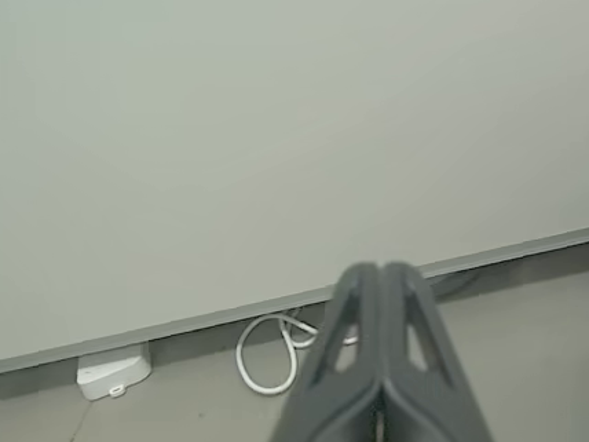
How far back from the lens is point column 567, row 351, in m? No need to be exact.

approx. 0.73 metres

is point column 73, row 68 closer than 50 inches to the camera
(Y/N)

Y

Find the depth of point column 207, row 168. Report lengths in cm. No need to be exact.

approx. 78 centimetres

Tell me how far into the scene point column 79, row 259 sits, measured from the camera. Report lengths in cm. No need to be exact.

approx. 87 centimetres

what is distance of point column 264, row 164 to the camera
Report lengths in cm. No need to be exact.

approx. 77 centimetres

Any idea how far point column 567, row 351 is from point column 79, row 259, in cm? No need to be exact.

approx. 60 centimetres

